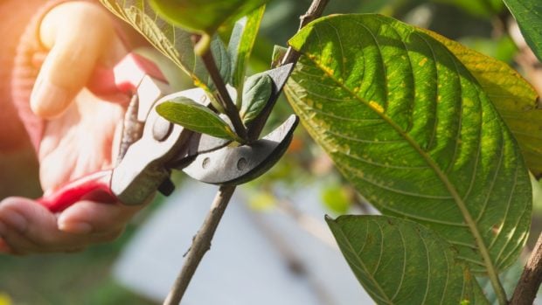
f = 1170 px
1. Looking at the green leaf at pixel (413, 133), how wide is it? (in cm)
Looks like 8cm.
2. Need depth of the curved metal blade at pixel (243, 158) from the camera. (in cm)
The camera is 58cm from the curved metal blade at pixel (243, 158).
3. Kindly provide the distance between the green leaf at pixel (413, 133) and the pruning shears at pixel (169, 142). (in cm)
I'd say 15cm.
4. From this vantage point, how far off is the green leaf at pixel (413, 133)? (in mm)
Somewhere near 595mm.
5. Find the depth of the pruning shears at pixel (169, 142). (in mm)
It's about 664mm away.
